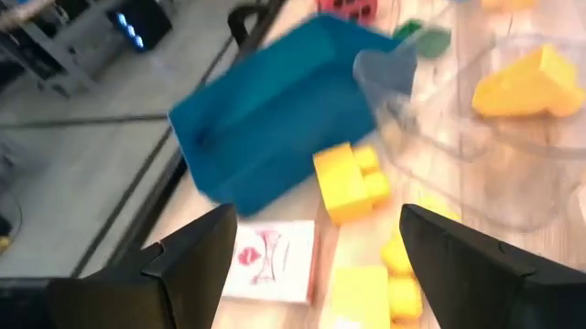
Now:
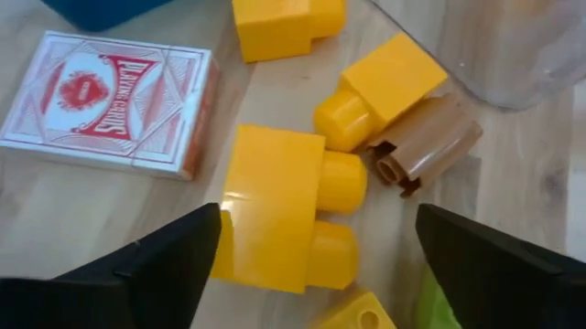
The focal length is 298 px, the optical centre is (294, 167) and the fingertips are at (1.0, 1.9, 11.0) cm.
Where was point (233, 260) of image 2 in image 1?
out of view
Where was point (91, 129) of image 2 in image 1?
[254, 279]
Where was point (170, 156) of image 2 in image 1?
[299, 291]
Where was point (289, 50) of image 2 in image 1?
[359, 214]
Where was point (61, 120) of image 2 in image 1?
[239, 275]
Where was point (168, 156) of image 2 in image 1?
[297, 291]
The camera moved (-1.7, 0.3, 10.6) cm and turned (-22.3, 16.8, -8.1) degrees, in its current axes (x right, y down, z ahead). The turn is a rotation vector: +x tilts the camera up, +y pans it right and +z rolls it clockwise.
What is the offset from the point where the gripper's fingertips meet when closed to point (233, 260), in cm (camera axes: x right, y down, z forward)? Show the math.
Match in image 1: out of view, so can't triangulate
Depth ~ 11.0 cm
Right of the camera = (x - centre x) * depth / focal length = (233 - 294) * 11.0 / 298 = -2.3 cm
Down from the camera = (y - centre y) * depth / focal length = (260 - 167) * 11.0 / 298 = 3.4 cm
From the fingertips = (right, down, depth) - fingertips = (-2.3, 3.4, 11.0) - (1.0, 1.9, 11.0) = (-3.3, 1.5, 0.0) cm
If I closed now, would that point be between the fingertips? maybe
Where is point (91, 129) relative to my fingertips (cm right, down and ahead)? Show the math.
Match in image 1: (254, 279)
Lens distortion: small
Without the rotation = (254, 279) rotated by (22.3, -16.8, 8.1) degrees = (156, 149)
Shift in x = 156 - 91 = 65 px
Pixels from centre = 156 - 294 = -138 px
Depth = (focal length * move right - pixels from centre * move ahead) / shift = (298 * (-1.7) - (-138) * 10.6) / 65 = (-506.6 - (-1462.8)) / 65 = 956.2 / 65 = 14.7 cm
Right of the camera ~ -10.2 cm
Down from the camera ~ -1.9 cm
From the fingertips = (right, down, depth) - fingertips = (-10.2, -1.9, 14.7) - (1.0, 1.9, 11.0) = (-11.2, -3.8, 3.7) cm
If I closed now, would that point be between the fingertips? no
